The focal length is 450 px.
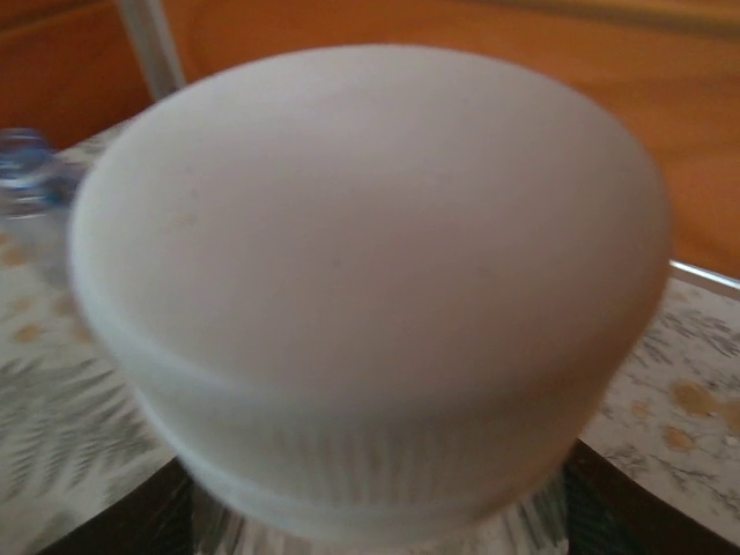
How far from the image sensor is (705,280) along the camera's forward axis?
400 mm

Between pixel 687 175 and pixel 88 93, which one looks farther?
pixel 88 93

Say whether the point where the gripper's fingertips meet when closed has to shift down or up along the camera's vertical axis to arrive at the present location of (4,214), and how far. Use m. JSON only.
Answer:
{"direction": "up", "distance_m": 0.068}

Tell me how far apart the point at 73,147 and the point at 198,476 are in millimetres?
667

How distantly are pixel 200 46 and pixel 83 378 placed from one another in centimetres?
50.8

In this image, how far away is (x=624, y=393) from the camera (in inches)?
12.56

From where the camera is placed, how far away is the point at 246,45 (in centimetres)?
58.6

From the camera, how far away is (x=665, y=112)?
367 millimetres

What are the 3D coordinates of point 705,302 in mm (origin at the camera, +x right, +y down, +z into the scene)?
(281, 17, 374)

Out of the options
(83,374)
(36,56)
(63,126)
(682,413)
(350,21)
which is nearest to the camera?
(682,413)

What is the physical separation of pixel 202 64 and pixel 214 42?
53 millimetres

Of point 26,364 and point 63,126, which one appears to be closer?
point 26,364

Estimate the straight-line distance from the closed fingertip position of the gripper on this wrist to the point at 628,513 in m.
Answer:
0.051

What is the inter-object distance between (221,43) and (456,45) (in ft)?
1.158

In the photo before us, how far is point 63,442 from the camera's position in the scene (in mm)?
306

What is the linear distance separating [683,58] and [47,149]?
433mm

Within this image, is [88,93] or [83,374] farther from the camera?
[88,93]

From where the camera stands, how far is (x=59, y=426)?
31.4 cm

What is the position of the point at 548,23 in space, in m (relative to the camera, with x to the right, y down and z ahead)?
(0.149, -0.217, 0.374)

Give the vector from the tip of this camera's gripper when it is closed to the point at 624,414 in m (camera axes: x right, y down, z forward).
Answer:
(0.173, 0.060, 0.213)

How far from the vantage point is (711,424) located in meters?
0.302

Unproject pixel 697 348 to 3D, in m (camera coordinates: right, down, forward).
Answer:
(0.251, 0.051, 0.344)

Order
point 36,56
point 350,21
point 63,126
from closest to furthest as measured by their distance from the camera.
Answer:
1. point 350,21
2. point 36,56
3. point 63,126

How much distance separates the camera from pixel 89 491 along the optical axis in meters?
0.283

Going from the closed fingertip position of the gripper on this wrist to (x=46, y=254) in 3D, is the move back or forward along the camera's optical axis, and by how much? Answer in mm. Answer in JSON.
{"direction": "forward", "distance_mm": 160}

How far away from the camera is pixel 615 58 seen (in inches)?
14.29

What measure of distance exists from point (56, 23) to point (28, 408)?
0.516 m
